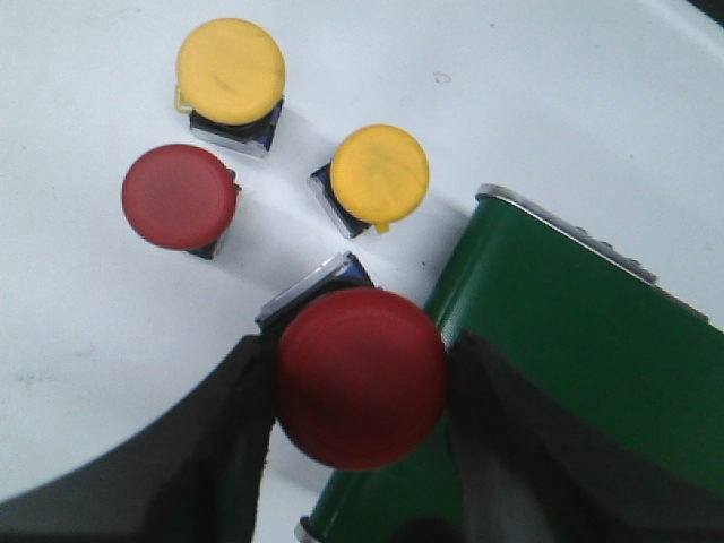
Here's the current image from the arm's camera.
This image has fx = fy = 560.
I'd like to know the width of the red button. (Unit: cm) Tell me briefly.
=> It's about 3.4 centimetres across.
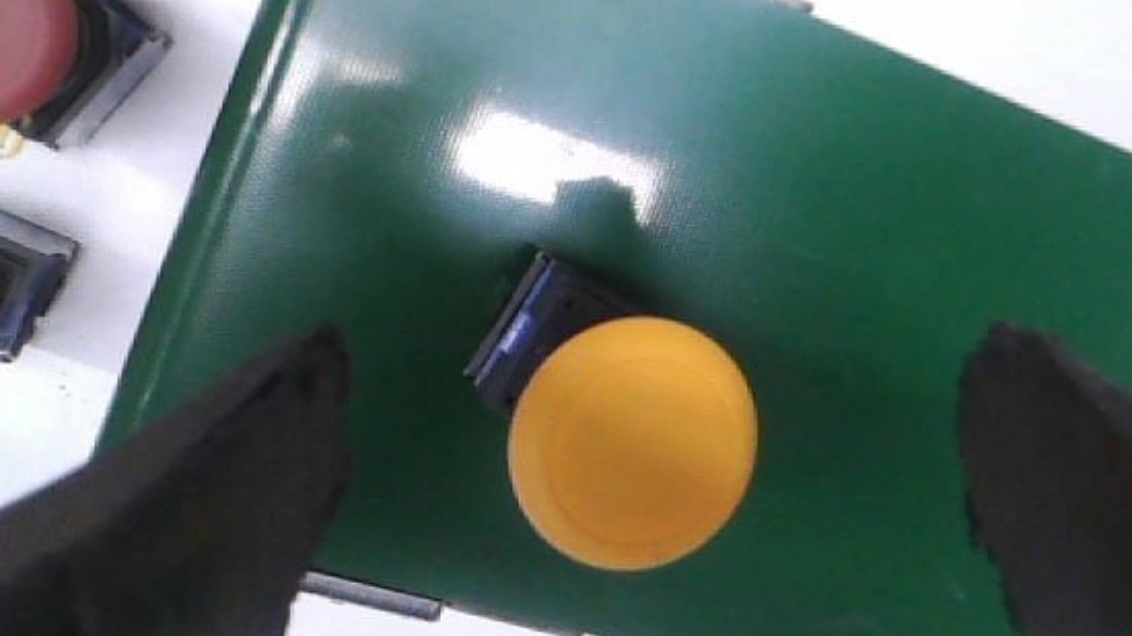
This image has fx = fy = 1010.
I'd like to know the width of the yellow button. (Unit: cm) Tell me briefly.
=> It's about 3.9 centimetres across.
